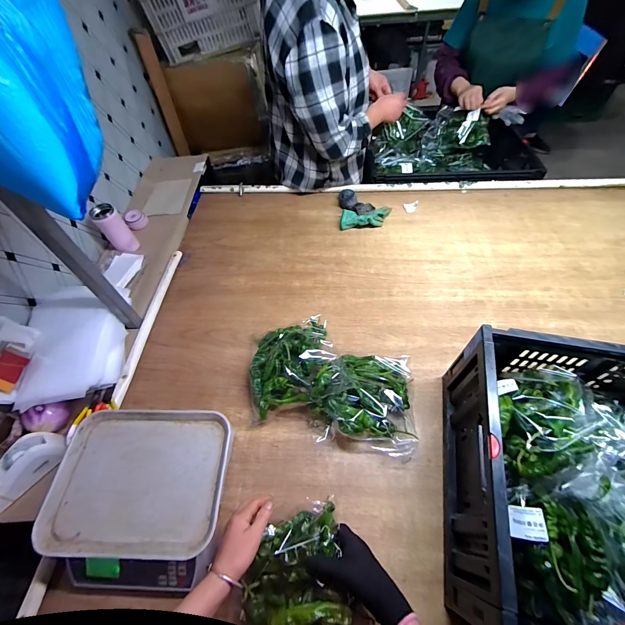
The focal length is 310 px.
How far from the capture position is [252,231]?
3.361 ft

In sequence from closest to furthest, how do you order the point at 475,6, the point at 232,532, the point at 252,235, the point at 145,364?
1. the point at 232,532
2. the point at 145,364
3. the point at 252,235
4. the point at 475,6

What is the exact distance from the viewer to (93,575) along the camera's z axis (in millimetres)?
505

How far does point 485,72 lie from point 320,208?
34.71 inches

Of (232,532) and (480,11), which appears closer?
(232,532)

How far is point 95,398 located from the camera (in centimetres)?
69.6

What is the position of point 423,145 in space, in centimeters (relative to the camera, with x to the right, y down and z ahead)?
(46.2, -69.2, 127.4)

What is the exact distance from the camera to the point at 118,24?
3.510 feet

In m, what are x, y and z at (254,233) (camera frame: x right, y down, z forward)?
(-0.194, -0.262, 1.017)

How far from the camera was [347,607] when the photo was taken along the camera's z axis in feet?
1.489

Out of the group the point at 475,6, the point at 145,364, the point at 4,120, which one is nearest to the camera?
the point at 4,120

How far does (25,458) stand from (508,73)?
6.175ft

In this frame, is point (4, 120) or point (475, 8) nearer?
point (4, 120)

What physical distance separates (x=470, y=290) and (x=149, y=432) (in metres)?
0.834

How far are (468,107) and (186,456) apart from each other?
146.8 centimetres

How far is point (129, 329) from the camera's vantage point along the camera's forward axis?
788 millimetres

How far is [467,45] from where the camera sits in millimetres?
1198

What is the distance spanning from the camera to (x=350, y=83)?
2.830ft

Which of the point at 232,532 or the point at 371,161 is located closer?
the point at 232,532

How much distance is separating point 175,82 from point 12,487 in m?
1.450

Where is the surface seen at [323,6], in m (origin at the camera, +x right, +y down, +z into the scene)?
(0.025, -0.689, 0.690)

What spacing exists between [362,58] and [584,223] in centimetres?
85.5

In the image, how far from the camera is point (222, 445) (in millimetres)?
543
